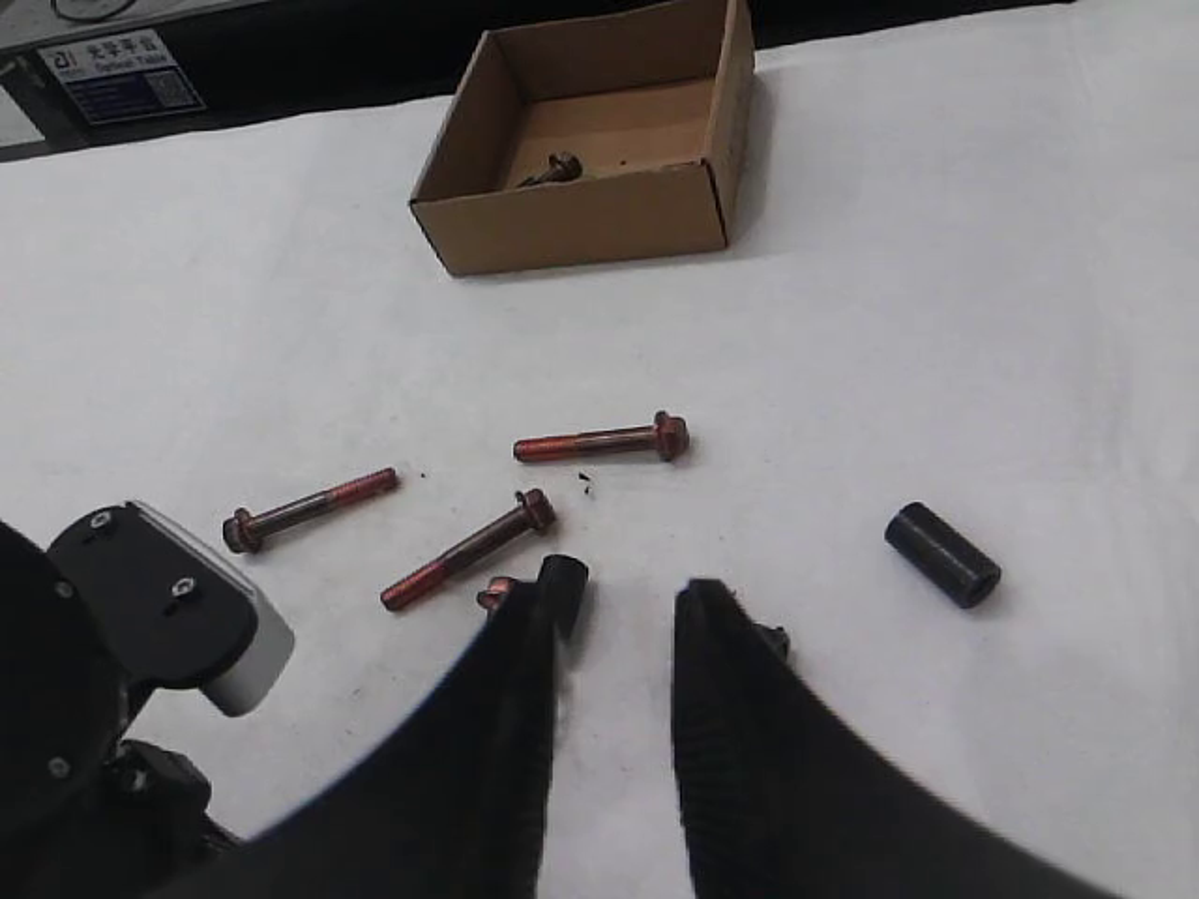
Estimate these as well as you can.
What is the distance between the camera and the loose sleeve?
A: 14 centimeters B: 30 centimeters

B

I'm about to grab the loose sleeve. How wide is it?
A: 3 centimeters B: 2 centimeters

B

